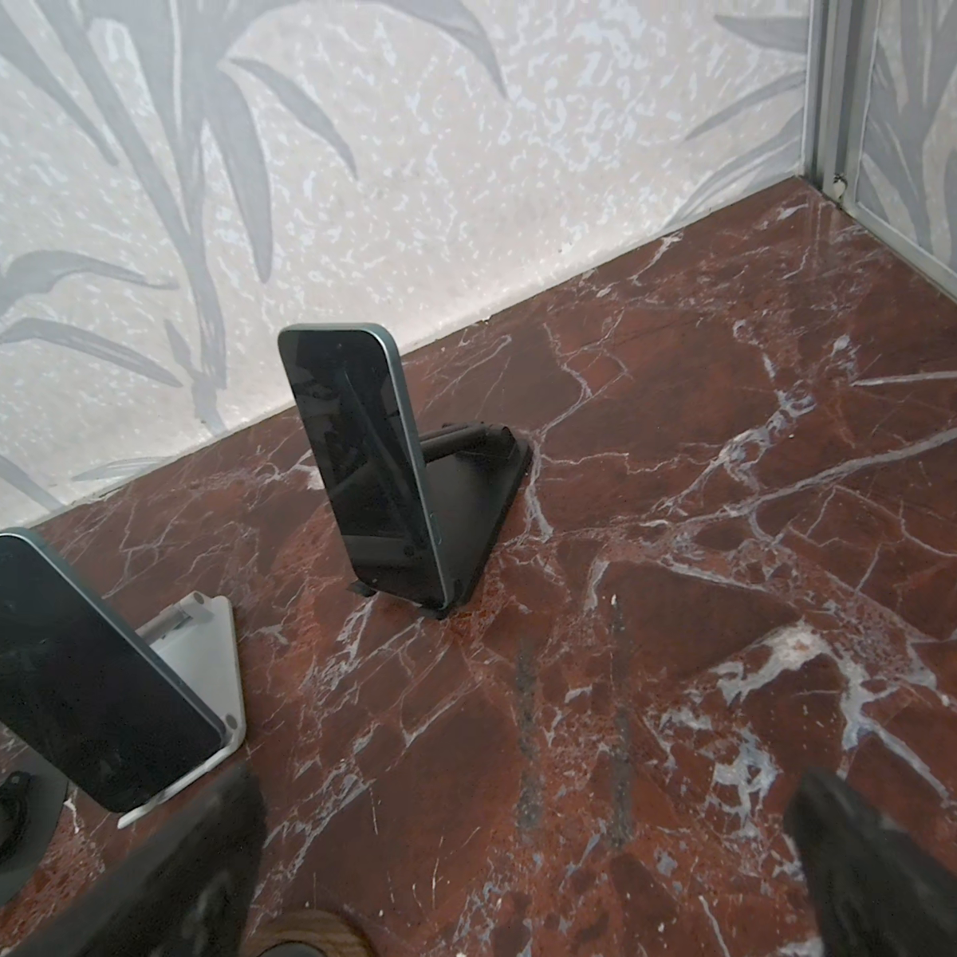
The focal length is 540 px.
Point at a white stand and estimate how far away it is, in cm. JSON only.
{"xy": [191, 636], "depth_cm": 36.5}
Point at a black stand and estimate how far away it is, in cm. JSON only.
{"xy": [478, 460], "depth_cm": 36.8}
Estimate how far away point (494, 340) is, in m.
0.45
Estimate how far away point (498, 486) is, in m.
0.35
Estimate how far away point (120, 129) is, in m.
0.37
